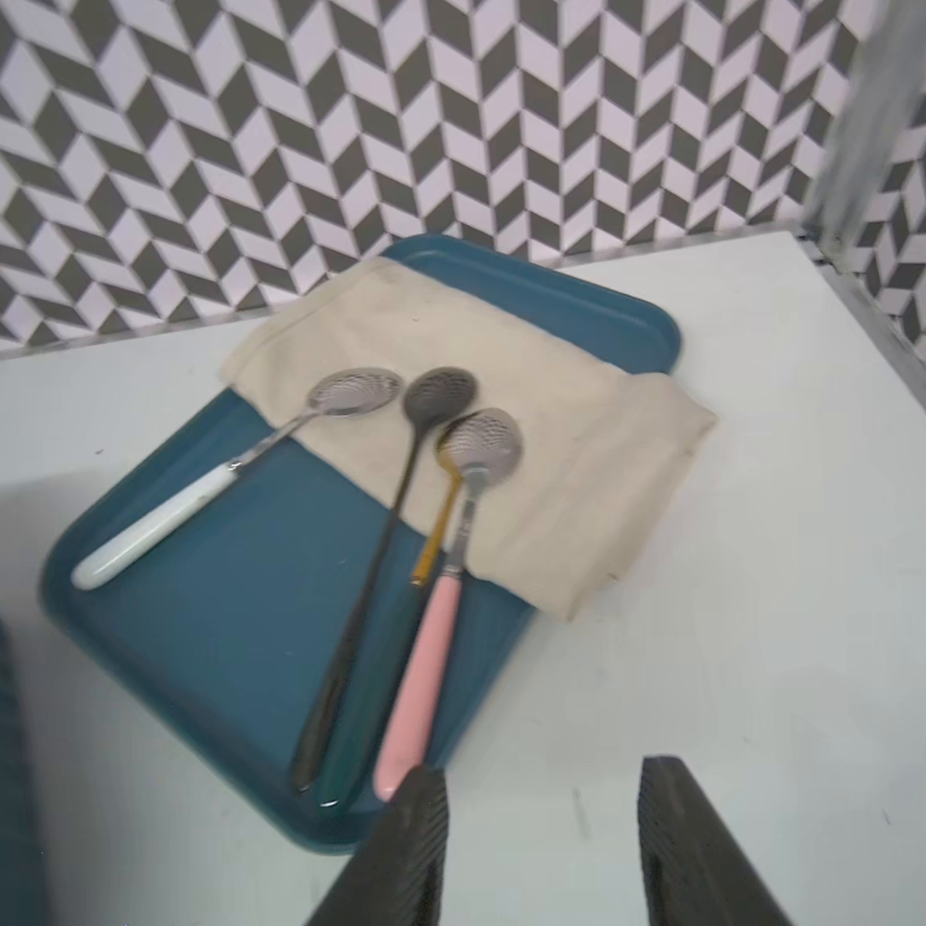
| sideways offset of the teal tray @ (217, 623) from fingertips | left by 5.9 in |
| required lateral move for the spoon @ (358, 388) | left |
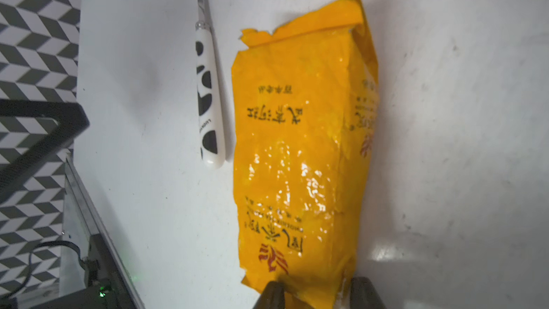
| sideways offset of the spoon from fingertips | left by 2.0 in |
